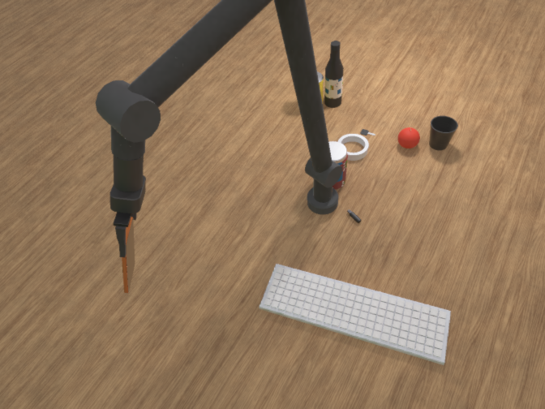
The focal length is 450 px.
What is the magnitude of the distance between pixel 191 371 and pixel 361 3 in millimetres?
1701

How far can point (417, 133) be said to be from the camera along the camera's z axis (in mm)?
1389

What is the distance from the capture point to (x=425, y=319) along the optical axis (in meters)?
1.057

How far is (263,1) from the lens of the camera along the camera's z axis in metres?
0.700

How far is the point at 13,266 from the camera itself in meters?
1.246

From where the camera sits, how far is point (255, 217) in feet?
4.255

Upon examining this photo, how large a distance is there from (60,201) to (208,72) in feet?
2.483

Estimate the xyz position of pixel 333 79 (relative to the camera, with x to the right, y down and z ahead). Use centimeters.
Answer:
(20.0, -41.1, 148.3)

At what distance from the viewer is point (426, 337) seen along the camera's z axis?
103.4cm

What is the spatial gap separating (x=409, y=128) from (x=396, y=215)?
30.3 centimetres

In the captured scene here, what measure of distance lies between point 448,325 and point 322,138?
0.519 metres

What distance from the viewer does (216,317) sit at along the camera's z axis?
111.0cm

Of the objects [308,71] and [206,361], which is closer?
[308,71]

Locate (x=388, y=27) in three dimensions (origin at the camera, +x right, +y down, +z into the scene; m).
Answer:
(0.474, -0.729, 1.868)

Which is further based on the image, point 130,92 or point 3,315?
point 3,315

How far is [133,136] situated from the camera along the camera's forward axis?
25.86 inches

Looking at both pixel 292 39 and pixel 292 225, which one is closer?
pixel 292 39
